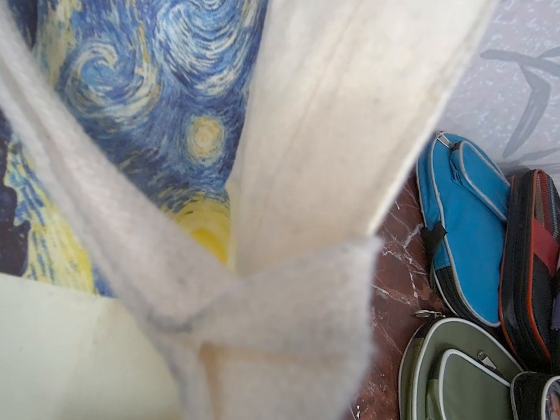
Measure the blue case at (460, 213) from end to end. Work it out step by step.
Physical span ~ 23.4 cm
Edge pixels: (453, 311), (466, 139)
Span in the image = sqrt((466 - 453)**2 + (311 - 139)**2) = 172 px
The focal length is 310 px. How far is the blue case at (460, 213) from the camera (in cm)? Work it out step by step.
Depth = focal length * physical span / span in the image = 310 * 23.4 / 172 = 42.2 cm
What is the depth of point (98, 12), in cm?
14.0
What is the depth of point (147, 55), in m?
0.149
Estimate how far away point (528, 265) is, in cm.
35.4
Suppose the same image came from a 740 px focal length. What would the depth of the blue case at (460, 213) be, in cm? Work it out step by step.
Depth = focal length * physical span / span in the image = 740 * 23.4 / 172 = 100.7 cm
